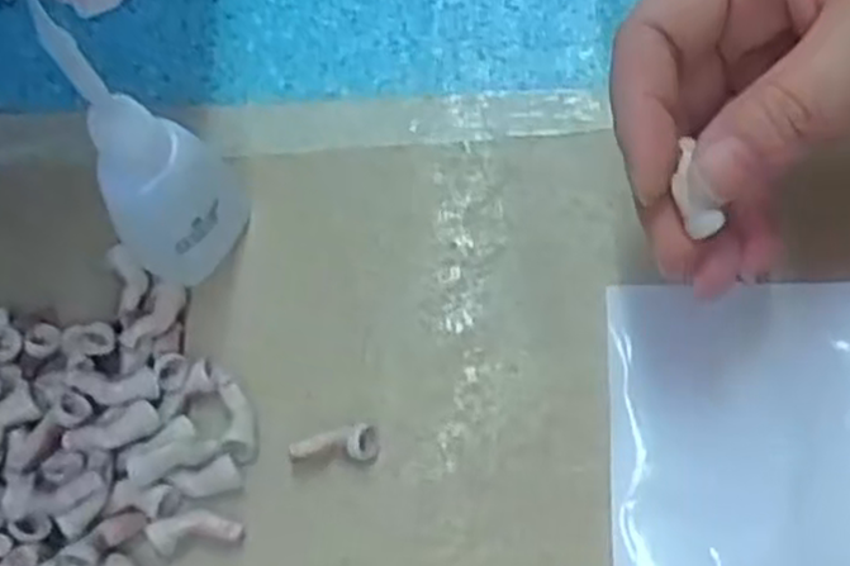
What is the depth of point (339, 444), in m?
0.253
